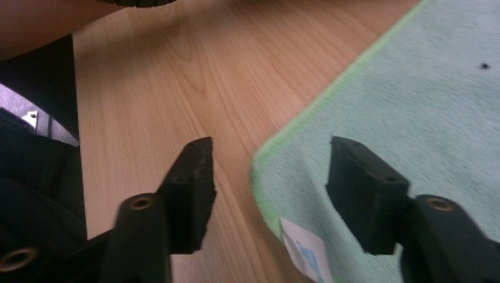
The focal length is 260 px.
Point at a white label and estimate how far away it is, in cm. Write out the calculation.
Location: (304, 244)
Edge pixels: (290, 254), (323, 246)
Size in pixels = sqrt((323 - 290)^2 + (254 - 246)^2) = 34 px
Physical size ≈ 1.7 cm
Distance from the camera = focal length * physical size / size in pixels = 260 * 1.7 / 34 = 13.0 cm
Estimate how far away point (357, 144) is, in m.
0.091
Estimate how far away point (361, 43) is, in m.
0.182
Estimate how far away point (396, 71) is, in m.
0.165
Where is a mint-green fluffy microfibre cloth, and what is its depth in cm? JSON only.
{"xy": [410, 103], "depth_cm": 15.2}
